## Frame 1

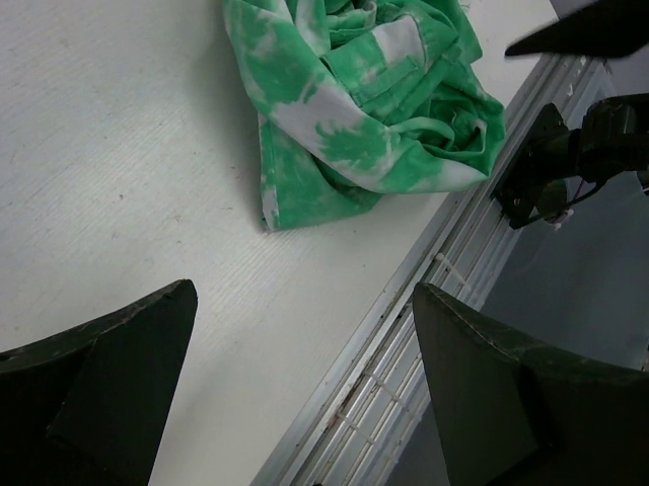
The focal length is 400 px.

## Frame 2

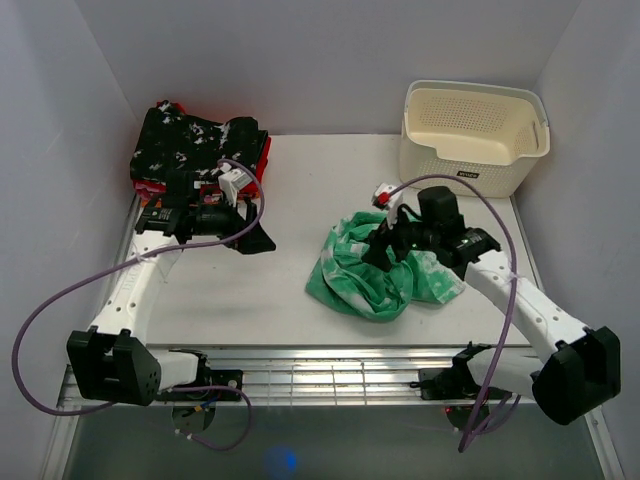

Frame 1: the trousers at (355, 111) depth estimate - 268 mm
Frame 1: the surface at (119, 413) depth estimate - 95 mm
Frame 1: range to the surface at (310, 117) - 279 mm
